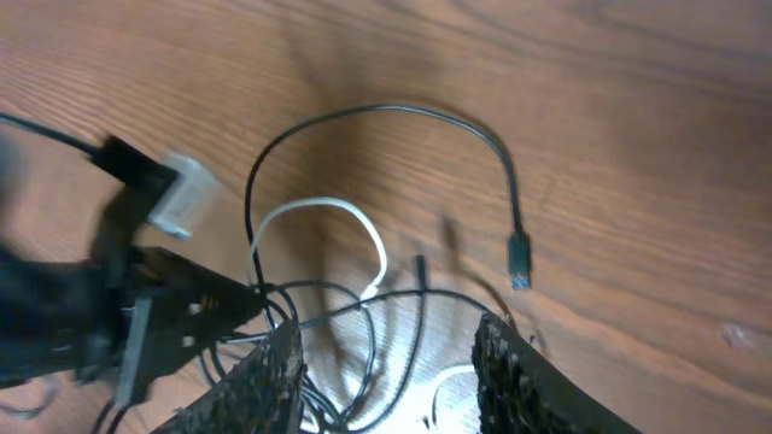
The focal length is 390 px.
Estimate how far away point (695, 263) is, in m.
0.259
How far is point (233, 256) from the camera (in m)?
0.387
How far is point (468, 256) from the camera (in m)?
0.310
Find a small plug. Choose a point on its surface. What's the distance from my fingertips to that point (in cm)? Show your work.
Where the fingertips would meet: at (381, 358), depth ≈ 9.5 cm
Small plug: at (519, 252), depth ≈ 29.3 cm
Ahead = object depth - fingertip depth = 29.3 - 9.5 = 19.8 cm
Right of the fingertips ≈ 10.3 cm
Down from the fingertips ≈ -0.7 cm
Total distance = √(ahead² + right² + down²) = √(19.8² + 10.3² + (-0.7)²) = 22.3 cm
